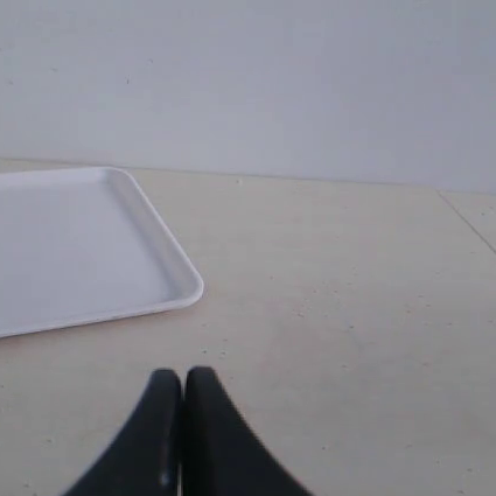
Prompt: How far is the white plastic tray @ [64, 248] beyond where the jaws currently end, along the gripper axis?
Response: 38.6 centimeters more.

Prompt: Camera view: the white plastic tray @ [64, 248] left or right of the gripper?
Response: Left.

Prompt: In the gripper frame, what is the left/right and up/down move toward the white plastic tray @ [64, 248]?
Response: Move the gripper 10.5 centimeters left and 10.1 centimeters down.

